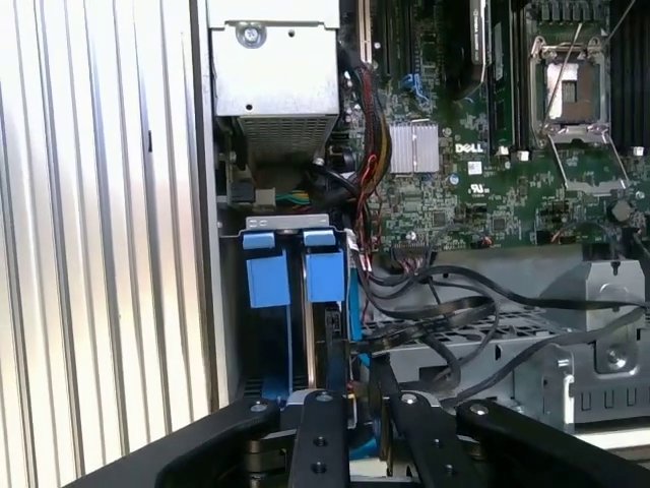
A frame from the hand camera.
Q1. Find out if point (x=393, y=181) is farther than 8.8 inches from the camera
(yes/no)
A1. Yes.

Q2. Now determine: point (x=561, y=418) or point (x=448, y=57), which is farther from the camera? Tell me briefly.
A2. Point (x=448, y=57) sits farther back.

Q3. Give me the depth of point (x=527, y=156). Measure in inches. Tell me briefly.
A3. Its depth is about 14.1 inches.

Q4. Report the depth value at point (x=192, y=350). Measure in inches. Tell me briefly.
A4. 13.8 inches or so.

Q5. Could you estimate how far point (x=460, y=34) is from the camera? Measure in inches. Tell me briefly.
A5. It's 12.3 inches away.

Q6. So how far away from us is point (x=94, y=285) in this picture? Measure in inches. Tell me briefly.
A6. Depth: 13.3 inches.

